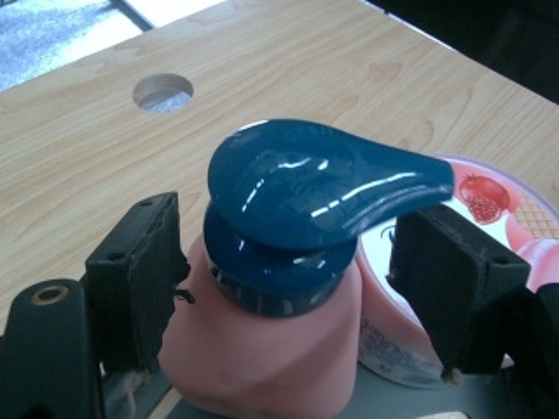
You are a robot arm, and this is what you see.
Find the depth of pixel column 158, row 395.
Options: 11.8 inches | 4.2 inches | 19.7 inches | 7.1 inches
7.1 inches

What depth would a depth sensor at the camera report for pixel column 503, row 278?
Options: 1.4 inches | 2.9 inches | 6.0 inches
2.9 inches

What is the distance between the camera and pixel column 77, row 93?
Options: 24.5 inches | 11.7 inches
11.7 inches

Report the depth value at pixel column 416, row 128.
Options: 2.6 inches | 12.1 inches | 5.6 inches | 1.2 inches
12.1 inches

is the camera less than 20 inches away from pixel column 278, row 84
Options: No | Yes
Yes

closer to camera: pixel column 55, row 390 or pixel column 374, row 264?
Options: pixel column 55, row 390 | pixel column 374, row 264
pixel column 55, row 390

